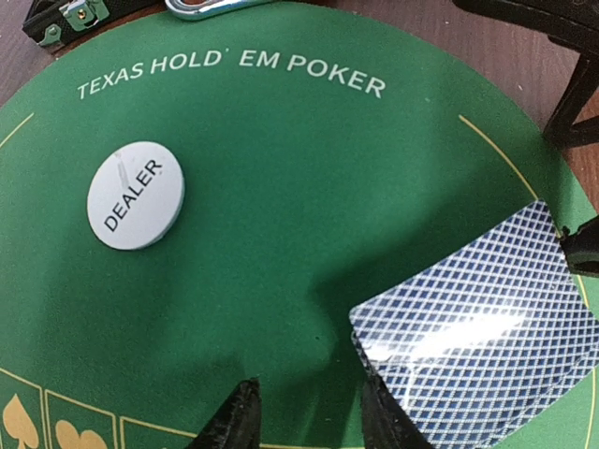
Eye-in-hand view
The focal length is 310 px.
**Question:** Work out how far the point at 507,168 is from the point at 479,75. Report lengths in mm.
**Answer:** 56 millimeters

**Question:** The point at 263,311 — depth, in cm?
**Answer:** 11.1 centimeters

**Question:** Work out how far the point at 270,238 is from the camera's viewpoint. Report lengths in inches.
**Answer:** 4.6 inches

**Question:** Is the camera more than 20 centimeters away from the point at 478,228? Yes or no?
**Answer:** no

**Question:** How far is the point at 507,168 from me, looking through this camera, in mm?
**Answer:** 126 millimeters

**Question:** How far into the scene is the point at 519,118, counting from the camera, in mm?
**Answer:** 133 millimeters

